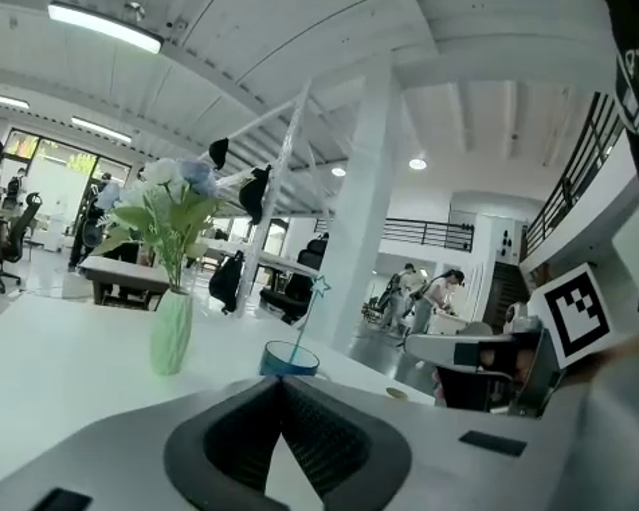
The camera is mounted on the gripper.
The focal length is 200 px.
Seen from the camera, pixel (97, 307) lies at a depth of 1ft.
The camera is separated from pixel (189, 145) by 11ft.
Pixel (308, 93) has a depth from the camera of 3ft.
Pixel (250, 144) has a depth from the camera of 5ft.
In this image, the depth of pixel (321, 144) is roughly 5ft.
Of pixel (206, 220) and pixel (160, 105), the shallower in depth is pixel (206, 220).
